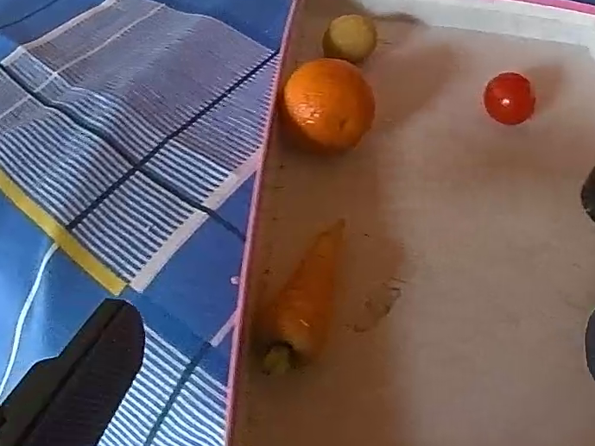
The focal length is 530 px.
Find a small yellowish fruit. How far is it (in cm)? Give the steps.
Location: (351, 38)
Opposite edges: (325, 31), (376, 43)
Size in the image = √((376 − 325)² + (43 − 31)²) = 52 px
Actual size ≈ 2.6 cm
Distance from the camera = focal length × actual size ÷ size in the image = 530 × 2.6 ÷ 52 = 26.5 cm
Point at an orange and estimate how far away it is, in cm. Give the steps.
Location: (326, 96)
Opposite edges: (294, 71), (363, 135)
Size in the image = √((363 − 294)² + (135 − 71)²) = 94 px
Actual size ≈ 3.8 cm
Distance from the camera = focal length × actual size ÷ size in the image = 530 × 3.8 ÷ 94 = 21.4 cm
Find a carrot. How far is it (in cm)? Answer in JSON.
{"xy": [293, 322], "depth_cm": 15.4}
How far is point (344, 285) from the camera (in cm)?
18.8
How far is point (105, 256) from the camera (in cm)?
18.5
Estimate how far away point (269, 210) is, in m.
0.194
